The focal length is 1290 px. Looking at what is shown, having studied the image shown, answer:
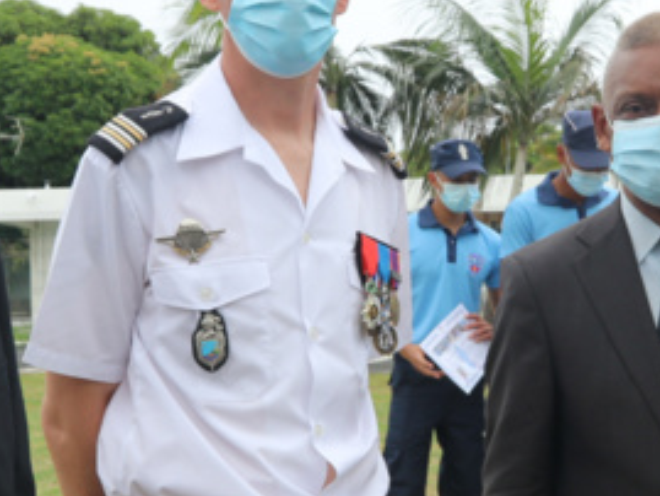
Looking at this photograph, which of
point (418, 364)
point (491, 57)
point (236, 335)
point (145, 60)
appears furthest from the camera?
point (145, 60)

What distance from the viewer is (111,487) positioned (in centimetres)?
254

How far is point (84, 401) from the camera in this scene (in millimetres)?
2637

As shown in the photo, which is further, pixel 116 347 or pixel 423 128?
pixel 423 128

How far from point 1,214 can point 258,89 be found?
27.5 metres

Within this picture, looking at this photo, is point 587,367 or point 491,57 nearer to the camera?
point 587,367

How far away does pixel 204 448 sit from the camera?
2.41m

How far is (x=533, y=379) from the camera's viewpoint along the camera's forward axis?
2.61m

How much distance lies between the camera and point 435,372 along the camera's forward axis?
19.5 feet

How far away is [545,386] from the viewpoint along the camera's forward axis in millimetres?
2608

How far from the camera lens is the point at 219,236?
102 inches

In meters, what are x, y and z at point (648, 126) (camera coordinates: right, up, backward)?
(0.69, 0.26, -2.76)

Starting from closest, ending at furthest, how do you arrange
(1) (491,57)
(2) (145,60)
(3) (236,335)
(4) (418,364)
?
(3) (236,335) → (4) (418,364) → (1) (491,57) → (2) (145,60)

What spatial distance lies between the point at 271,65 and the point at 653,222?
89cm

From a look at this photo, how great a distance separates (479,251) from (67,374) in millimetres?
4530

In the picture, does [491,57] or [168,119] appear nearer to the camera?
[168,119]

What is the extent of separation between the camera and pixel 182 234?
2567 millimetres

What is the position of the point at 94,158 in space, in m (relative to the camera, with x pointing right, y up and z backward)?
(-0.46, 0.18, -2.58)

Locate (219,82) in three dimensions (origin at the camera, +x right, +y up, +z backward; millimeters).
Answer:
(-232, 352, -2775)

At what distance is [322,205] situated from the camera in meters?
2.69

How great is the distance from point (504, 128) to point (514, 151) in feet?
2.30

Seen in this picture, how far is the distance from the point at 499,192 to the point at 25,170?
76.9 feet

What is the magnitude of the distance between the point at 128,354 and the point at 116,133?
443 millimetres
